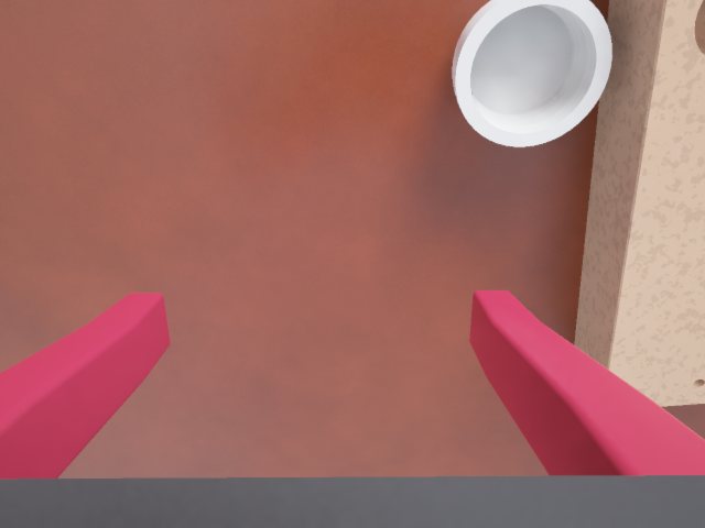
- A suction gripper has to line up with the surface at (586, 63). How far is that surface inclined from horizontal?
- 87 deg
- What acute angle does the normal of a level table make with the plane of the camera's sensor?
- 58 deg
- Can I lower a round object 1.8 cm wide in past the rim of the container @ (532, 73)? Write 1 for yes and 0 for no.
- 1
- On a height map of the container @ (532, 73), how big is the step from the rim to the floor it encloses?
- 1.6 cm
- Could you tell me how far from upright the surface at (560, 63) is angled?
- 90 deg
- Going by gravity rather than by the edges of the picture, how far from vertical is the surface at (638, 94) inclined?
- 0 deg
